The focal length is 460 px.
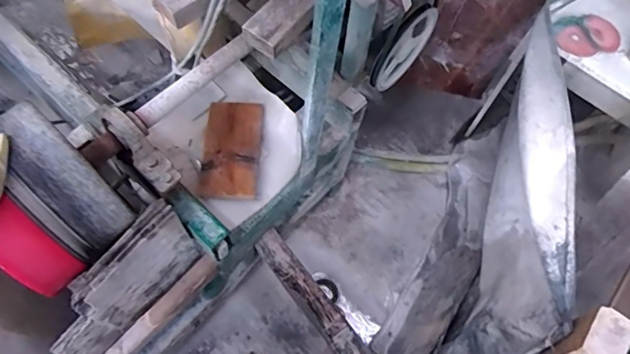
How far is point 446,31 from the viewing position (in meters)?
1.318

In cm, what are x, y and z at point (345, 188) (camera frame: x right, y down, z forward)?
(9.4, 3.5, 140.6)

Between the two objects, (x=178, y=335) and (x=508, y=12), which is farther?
(x=508, y=12)

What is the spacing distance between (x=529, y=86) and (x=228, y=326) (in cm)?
91.7

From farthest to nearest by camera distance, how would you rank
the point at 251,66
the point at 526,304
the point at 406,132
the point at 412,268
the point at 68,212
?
1. the point at 406,132
2. the point at 412,268
3. the point at 251,66
4. the point at 526,304
5. the point at 68,212

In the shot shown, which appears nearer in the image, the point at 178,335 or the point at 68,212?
the point at 68,212

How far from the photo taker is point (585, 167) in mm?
1466

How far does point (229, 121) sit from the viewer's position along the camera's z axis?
99.3 centimetres

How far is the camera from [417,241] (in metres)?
1.359

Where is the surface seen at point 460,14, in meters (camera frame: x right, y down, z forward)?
(0.402, -0.447, 1.255)

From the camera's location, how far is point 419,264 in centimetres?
132.3

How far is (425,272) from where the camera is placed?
4.312 feet

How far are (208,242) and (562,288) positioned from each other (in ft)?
1.935

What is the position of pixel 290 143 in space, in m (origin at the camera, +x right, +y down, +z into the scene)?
(-0.055, -0.075, 1.028)

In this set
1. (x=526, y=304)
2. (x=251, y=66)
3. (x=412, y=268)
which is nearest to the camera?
(x=526, y=304)

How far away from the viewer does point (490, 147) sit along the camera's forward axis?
1396 millimetres

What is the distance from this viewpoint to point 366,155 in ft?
4.712

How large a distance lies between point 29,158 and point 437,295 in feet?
3.173

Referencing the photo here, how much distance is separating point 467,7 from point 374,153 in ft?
1.614

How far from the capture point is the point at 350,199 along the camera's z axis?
1.393 metres

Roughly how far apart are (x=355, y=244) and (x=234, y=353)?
0.447 meters

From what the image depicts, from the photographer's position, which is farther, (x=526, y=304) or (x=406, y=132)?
(x=406, y=132)

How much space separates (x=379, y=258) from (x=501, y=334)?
1.732ft
